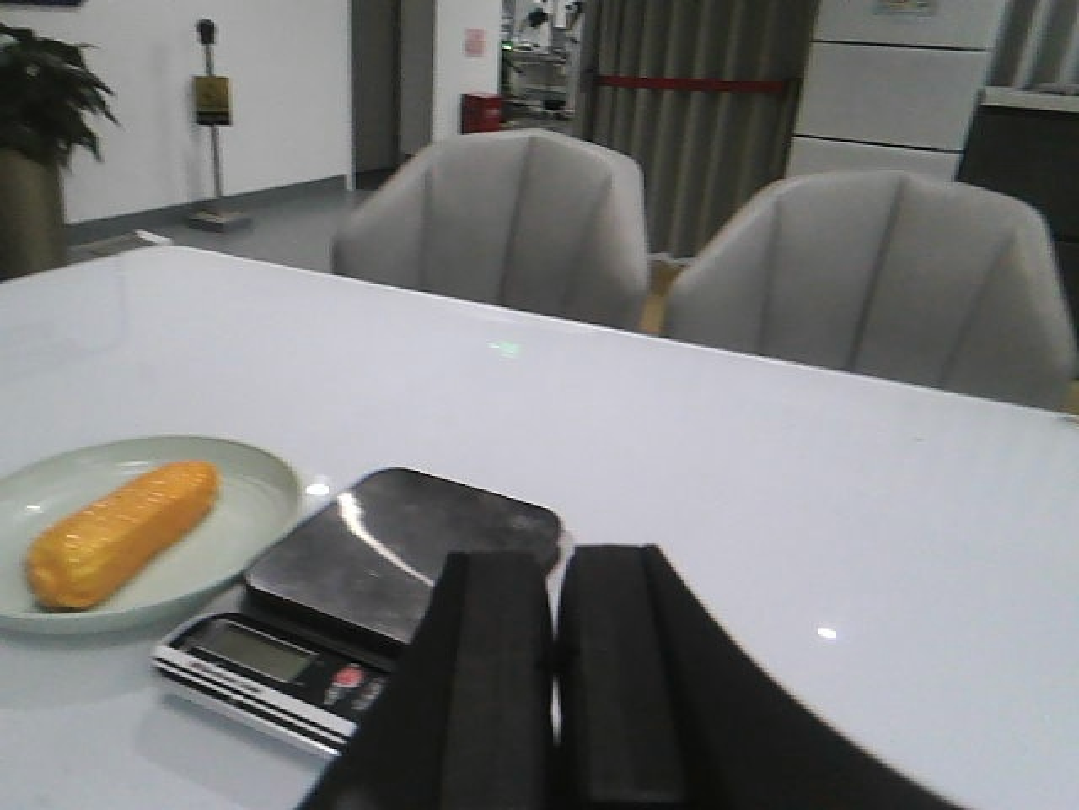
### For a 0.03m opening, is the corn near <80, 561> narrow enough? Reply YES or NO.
NO

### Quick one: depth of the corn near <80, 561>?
0.432m

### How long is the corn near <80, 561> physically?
0.125m

